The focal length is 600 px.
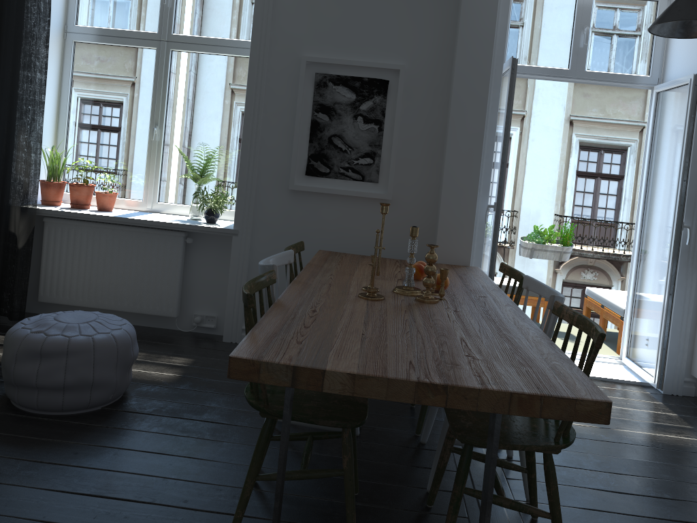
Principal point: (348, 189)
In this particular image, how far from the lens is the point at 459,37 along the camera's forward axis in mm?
3733

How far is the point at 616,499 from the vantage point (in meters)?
2.48

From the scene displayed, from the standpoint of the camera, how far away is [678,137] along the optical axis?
13807 mm

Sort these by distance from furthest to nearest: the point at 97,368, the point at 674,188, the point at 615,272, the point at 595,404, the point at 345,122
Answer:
the point at 674,188
the point at 615,272
the point at 345,122
the point at 97,368
the point at 595,404

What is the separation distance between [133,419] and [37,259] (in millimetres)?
2017

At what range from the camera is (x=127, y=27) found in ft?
15.0

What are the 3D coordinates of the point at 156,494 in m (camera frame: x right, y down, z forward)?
(-0.70, 1.11, 2.18)

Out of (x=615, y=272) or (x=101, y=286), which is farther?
(x=615, y=272)

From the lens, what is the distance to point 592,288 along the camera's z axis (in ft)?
18.2

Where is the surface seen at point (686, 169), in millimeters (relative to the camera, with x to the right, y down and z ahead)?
(2125, -126, 3768)

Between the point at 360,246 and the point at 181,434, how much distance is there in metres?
1.72

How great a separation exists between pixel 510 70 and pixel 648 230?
12.1 meters

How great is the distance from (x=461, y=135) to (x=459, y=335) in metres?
1.89

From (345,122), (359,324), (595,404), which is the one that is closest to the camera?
(595,404)

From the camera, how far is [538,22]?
2636 cm

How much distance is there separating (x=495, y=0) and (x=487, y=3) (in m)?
0.05

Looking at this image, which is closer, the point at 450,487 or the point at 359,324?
the point at 359,324

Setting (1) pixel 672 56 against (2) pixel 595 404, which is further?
(1) pixel 672 56

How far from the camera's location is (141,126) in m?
4.57

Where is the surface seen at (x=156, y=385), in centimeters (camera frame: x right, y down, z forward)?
(-102, 104, 319)

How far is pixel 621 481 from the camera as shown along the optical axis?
2648 millimetres

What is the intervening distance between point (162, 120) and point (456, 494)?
138 inches

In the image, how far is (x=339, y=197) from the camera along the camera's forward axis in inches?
158
